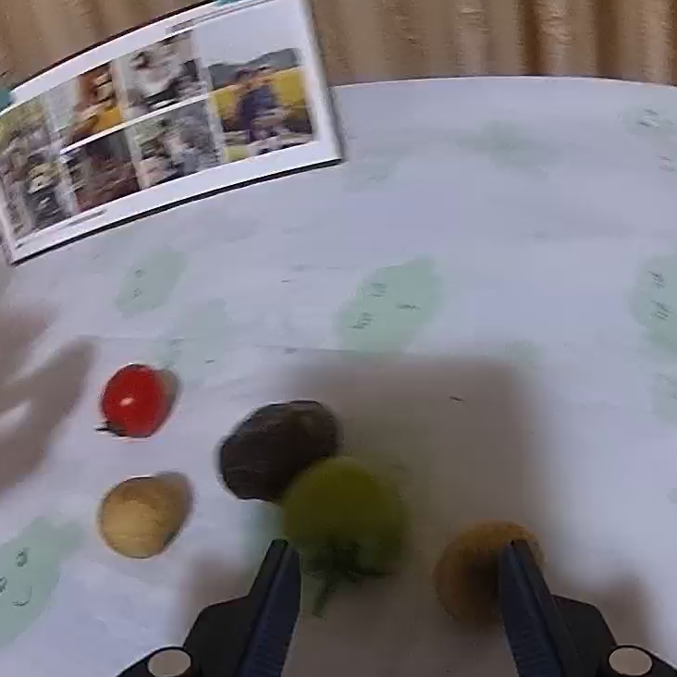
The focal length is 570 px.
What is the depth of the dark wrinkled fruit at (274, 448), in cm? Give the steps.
Physical span ≈ 3.9 cm
Opposite edges: (228, 488), (324, 407)
Apparent span = √((324 − 228)² + (488 − 407)²) = 126 px
Distance from the camera = focal length × physical span ÷ apparent span = 570 × 3.9 ÷ 126 = 17.6 cm
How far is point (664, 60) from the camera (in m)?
0.547
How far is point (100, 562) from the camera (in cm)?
17.1
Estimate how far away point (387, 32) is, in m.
0.721
